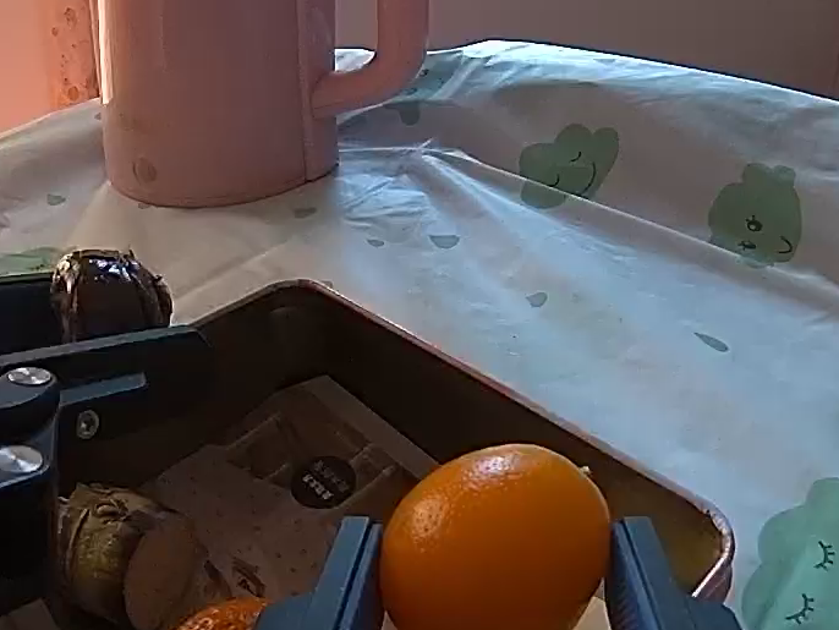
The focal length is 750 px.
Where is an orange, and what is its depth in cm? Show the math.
Location: (497, 547)
Edge pixels: (403, 500), (581, 609)
Apparent size = sqrt((581 - 403)^2 + (609 - 500)^2) = 209 px
Actual size: about 3.2 cm
Distance from the camera = focal length * actual size / apparent size = 750 * 3.2 / 209 = 11.5 cm
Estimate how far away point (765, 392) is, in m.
0.244
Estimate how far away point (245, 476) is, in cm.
20.9
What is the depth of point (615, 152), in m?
0.356
